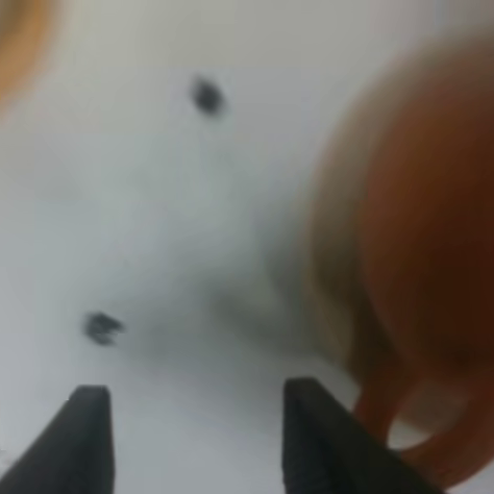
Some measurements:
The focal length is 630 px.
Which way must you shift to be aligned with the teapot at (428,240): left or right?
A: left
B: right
B

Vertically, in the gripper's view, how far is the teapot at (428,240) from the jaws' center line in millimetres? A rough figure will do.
up: 11 mm

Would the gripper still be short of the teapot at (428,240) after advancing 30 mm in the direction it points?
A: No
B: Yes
B

